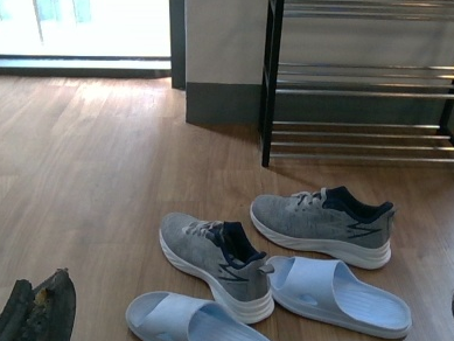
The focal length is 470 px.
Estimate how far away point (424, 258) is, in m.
0.826
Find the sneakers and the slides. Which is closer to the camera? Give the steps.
Sneakers: at (216, 263), depth ≈ 73.2 cm
Slides: at (203, 338), depth ≈ 64.7 cm
Compare the depths: 64.7 < 73.2
Closer to the camera: slides
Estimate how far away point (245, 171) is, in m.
1.073
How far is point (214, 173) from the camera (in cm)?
106.4
